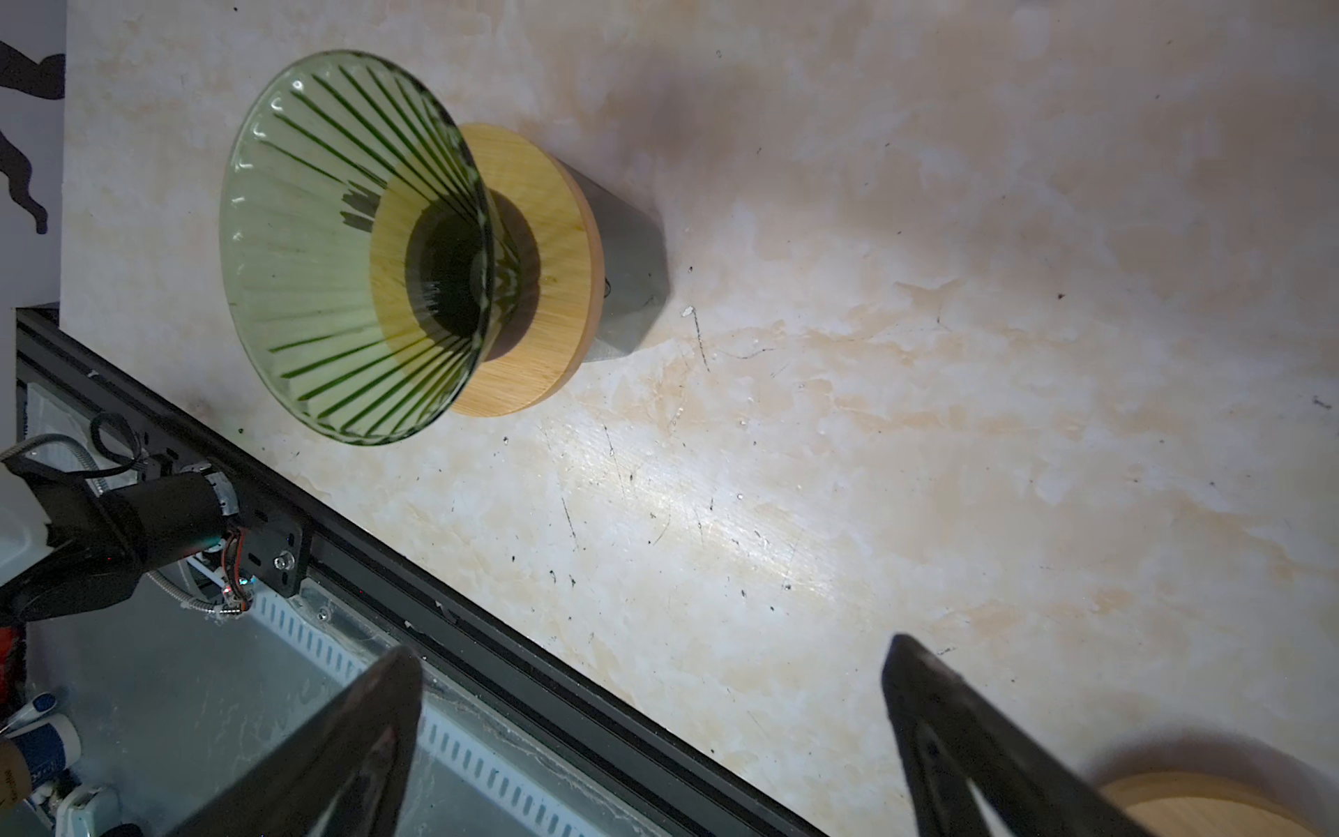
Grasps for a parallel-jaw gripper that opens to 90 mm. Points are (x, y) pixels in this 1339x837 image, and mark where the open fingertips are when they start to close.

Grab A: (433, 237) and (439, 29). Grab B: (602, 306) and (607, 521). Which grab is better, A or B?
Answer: A

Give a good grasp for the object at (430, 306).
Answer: [[509, 300], [583, 312]]

